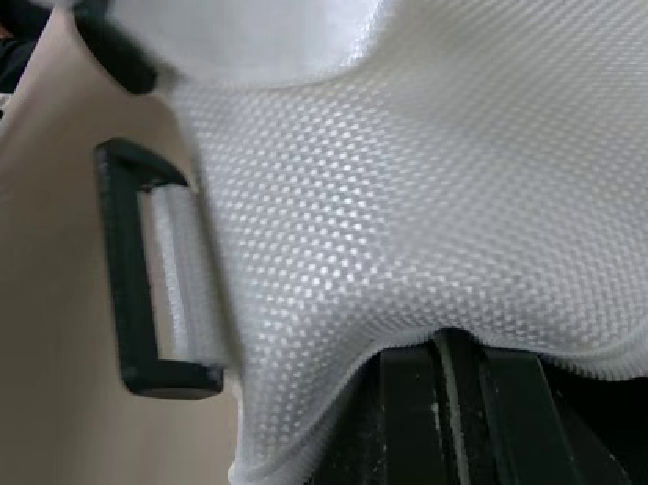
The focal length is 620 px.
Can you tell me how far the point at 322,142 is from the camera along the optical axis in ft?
0.271

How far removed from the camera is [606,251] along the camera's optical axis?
0.076 metres

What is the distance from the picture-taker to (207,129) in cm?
9.1

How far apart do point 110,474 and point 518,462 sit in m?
0.093

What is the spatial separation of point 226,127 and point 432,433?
2.04 inches

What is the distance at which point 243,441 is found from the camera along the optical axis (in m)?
0.082

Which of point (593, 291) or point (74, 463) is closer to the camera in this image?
point (593, 291)

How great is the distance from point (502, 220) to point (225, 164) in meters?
0.039

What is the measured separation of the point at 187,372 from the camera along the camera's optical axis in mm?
75

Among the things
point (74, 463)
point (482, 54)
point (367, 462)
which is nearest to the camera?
point (367, 462)

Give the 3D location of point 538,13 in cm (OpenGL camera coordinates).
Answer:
(3.3, 3.6, -9.4)

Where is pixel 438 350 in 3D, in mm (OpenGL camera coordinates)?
(13, -12, -68)

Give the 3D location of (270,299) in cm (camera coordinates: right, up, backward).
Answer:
(-0.6, -0.7, -7.7)

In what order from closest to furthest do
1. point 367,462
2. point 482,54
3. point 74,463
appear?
point 367,462 → point 482,54 → point 74,463

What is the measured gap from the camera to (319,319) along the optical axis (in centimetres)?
7.4

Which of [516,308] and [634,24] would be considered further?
[634,24]

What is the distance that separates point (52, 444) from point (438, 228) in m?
0.102

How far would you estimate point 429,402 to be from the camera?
62 millimetres

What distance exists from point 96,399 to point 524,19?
0.114 metres

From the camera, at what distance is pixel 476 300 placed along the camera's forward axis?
0.230ft

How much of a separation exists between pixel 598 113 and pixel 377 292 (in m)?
0.045

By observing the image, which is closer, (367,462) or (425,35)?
(367,462)

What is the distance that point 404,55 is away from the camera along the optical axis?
0.087m
